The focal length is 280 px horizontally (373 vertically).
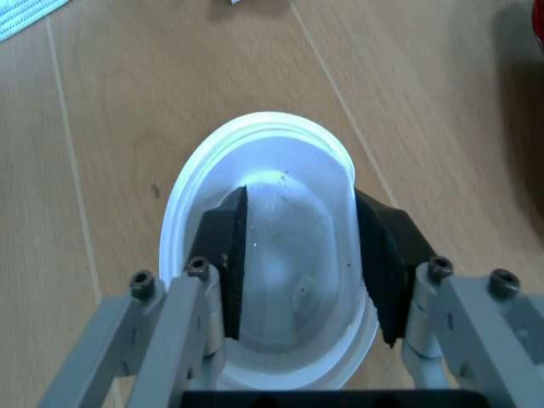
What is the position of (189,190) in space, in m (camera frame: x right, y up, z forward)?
(-0.044, 0.006, 0.148)

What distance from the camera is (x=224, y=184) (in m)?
0.154

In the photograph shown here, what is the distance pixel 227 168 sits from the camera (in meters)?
0.153

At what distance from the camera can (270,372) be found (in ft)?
0.443

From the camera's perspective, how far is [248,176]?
0.513 feet

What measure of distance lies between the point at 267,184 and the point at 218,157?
1.17 inches

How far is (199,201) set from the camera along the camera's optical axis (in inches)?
5.91

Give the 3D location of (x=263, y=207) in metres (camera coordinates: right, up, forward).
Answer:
(-0.004, -0.001, 0.157)

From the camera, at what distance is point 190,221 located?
14.9 centimetres

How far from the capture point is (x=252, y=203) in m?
0.156

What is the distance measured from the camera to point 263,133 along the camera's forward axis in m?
0.150

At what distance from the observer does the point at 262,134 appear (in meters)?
0.150

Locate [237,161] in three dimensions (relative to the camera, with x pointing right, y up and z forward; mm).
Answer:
(-18, 19, 153)
